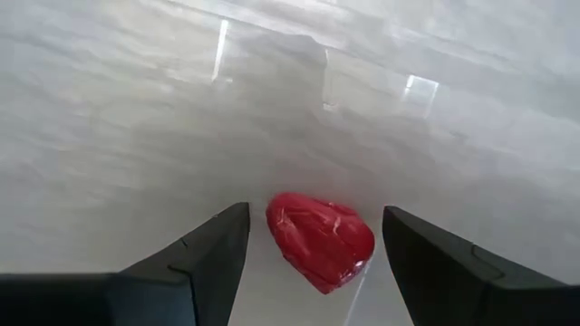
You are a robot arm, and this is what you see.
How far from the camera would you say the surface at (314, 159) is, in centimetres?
10.5 cm
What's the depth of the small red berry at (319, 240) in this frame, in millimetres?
97 mm
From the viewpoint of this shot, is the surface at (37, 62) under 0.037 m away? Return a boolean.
False
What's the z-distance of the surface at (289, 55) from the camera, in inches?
3.8 in
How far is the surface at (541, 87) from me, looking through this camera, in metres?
0.102 m
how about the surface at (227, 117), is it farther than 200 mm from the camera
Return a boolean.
False
